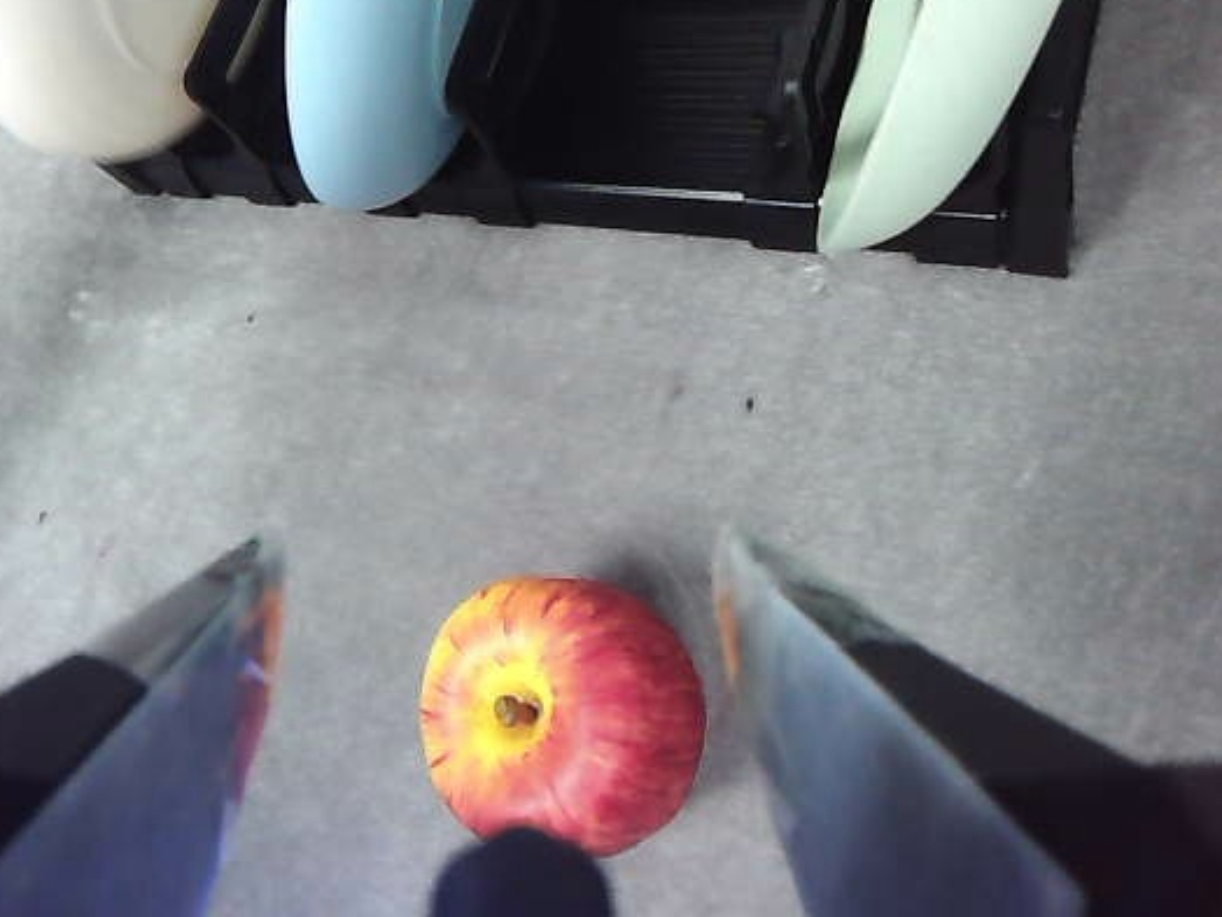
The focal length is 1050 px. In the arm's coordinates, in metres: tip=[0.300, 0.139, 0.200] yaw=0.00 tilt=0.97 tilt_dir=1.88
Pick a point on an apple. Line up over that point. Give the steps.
Apple: pixel (563, 696)
Going straight down, the gripper lands at: (782, 782)
Gap right in the image ≈ -0.039 m
Gap up in the image ≈ 0.013 m
Image right, in the arm's axes = (cos(yaw), sin(yaw)) = (cos(0.00), sin(0.00)) = (1.000, 0.000)
Image up, in the arm's axes = (-sin(yaw), cos(yaw)) = (0.000, 1.000)
Move = gap right × image right + gap up × image up = -0.039 × (1.000, 0.000) + 0.013 × (0.000, 1.000) = (-0.039, 0.013) m
Goal = tip + move = (0.300, 0.139) + (-0.039, 0.013) = (0.261, 0.152) m
Length of the move = √((-0.039)² + 0.013²) = 0.041 m
Lined up before moving (within 0.02 m)? 0.041 ≥ 0.02, so no
